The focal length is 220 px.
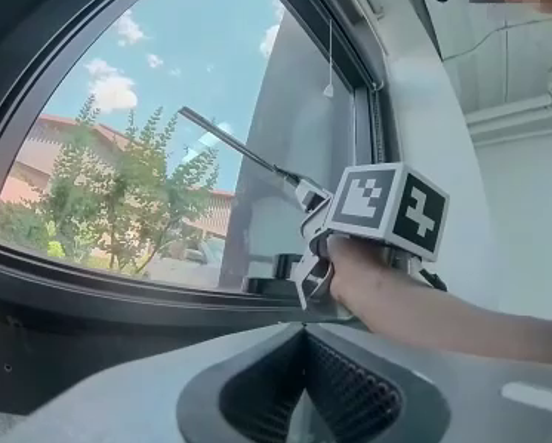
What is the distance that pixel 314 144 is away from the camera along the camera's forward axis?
55.2 cm

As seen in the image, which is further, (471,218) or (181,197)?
(471,218)

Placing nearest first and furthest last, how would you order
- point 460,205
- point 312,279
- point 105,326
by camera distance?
point 105,326 → point 312,279 → point 460,205

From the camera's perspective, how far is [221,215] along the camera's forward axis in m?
0.334

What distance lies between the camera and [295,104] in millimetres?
502

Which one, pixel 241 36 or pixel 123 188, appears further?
pixel 241 36

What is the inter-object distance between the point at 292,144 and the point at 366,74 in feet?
1.494

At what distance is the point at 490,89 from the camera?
4.310 ft

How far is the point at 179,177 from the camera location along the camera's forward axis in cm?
28.9

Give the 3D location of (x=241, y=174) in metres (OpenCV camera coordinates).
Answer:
(-0.058, -0.079, 0.370)

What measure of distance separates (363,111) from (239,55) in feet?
1.624

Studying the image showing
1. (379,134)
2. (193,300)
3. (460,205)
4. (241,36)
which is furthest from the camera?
(379,134)

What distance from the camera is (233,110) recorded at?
0.361 m

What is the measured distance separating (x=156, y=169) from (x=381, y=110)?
733mm

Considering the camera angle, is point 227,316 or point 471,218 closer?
point 227,316

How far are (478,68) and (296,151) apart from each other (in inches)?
81.60

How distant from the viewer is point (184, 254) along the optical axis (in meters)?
0.282

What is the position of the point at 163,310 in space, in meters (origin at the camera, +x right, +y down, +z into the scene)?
(-0.079, 0.062, 0.144)

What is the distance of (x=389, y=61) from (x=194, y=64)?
897 mm

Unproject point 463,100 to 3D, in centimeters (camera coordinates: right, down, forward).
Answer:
(161.6, -106.6, 140.5)

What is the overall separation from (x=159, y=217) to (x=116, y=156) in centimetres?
8.7

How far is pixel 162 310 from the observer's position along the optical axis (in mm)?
143

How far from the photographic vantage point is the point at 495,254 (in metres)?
0.389
